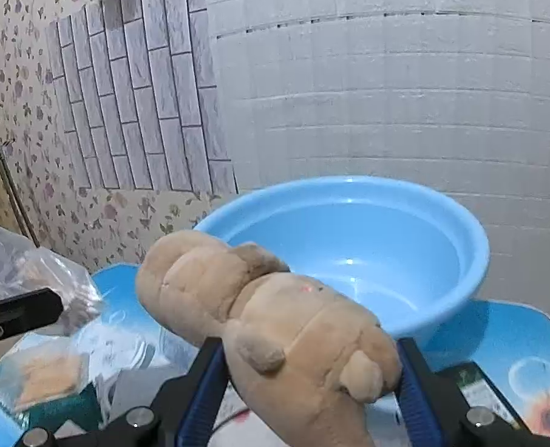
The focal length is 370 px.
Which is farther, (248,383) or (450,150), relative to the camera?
(450,150)

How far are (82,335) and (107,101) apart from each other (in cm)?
82.6

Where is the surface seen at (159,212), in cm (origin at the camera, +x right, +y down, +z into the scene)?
(-35.8, -3.5, 111.3)

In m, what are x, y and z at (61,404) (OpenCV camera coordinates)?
(-0.198, 0.157, 0.267)

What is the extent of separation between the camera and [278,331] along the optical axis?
0.099m

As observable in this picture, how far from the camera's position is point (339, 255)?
0.404 meters

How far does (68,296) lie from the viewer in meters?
0.170

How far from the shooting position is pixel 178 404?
0.078 m

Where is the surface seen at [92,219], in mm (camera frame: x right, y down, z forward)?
(-678, -23, 1265)

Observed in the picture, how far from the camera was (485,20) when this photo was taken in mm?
552

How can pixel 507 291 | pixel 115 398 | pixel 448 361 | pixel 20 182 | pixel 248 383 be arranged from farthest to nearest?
pixel 20 182 → pixel 507 291 → pixel 448 361 → pixel 115 398 → pixel 248 383

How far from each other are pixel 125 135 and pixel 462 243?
3.241 feet

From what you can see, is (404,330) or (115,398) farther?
(115,398)

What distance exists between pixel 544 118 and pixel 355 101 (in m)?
0.403

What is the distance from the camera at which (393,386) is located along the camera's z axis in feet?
0.306

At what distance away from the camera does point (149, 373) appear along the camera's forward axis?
0.865 feet

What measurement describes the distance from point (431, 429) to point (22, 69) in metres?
1.515

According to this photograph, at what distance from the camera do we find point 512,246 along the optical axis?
74.2cm

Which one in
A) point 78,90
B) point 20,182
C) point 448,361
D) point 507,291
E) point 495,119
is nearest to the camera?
point 448,361

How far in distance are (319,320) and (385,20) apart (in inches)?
28.11

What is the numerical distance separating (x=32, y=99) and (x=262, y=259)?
140.3 cm

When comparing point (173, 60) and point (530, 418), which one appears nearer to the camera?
point (530, 418)

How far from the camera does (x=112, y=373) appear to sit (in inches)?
12.42
